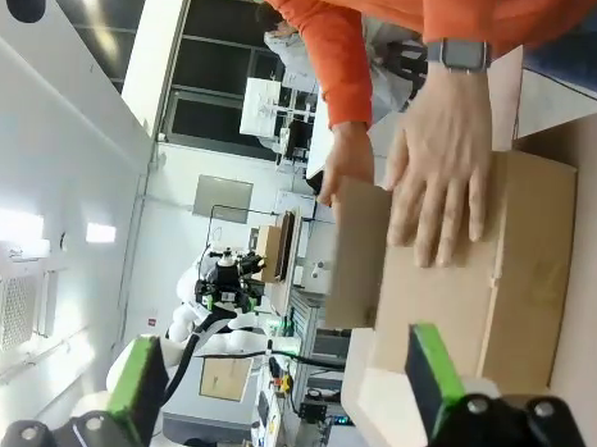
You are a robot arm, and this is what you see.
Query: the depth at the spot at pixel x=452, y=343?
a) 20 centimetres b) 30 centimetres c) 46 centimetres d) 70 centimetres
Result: c
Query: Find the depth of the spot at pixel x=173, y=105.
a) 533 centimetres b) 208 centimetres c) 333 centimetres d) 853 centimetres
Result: a
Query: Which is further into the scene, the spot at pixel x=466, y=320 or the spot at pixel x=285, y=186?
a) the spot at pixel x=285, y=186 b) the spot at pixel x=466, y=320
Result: a
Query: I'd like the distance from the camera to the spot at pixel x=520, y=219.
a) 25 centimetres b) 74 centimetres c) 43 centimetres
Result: c
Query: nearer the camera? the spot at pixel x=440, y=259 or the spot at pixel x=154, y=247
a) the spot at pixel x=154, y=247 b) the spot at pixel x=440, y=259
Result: b
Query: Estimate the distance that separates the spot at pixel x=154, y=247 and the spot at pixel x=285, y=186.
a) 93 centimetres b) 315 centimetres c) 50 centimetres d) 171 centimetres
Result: d
